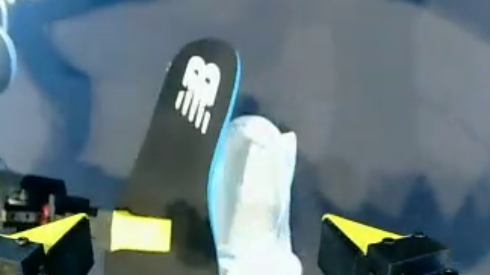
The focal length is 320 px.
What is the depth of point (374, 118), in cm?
38.1
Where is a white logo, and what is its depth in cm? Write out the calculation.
Position in the image: (201, 77)
Edge pixels: (189, 120), (206, 62)
Span in the image = sqrt((206 - 189)^2 + (120 - 62)^2) = 60 px
Real span ≈ 4.7 cm
Depth = focal length * real span / span in the image = 320 * 4.7 / 60 = 25.1 cm
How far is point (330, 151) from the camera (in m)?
0.391
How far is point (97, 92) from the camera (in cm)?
54.0
